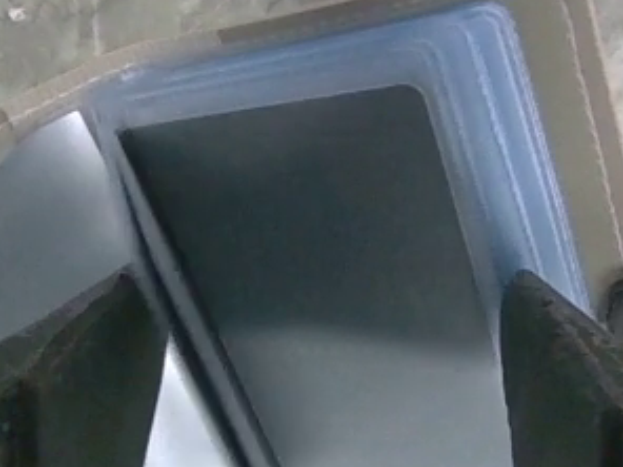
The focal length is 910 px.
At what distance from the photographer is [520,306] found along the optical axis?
12.6 centimetres

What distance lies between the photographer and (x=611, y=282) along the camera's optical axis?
0.468 feet

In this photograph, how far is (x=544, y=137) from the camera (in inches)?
5.14

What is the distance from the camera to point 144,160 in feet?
0.49

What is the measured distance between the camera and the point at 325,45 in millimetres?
131

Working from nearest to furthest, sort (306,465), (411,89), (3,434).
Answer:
(3,434) < (411,89) < (306,465)

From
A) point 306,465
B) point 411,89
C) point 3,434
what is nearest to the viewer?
point 3,434

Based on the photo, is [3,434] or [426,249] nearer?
[3,434]

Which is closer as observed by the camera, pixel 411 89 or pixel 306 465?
pixel 411 89

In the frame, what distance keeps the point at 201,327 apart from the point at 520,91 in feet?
0.23

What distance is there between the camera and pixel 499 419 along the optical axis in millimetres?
152

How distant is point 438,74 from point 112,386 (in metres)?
0.06

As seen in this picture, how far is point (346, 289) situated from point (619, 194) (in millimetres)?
46

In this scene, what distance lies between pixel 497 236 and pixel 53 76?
0.08 metres

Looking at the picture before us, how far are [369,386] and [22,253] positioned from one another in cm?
6.1

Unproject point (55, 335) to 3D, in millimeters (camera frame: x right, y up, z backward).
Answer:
(-30, -12, -111)

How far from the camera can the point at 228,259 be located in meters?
0.15

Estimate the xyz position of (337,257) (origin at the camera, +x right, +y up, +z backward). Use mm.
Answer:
(5, -4, -147)

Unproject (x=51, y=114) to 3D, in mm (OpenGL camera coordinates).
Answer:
(-42, 20, -150)

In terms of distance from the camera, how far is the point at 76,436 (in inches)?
4.14

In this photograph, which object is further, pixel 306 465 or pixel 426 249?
pixel 306 465

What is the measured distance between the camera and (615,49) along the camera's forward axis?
0.681 feet

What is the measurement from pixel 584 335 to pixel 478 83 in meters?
0.04
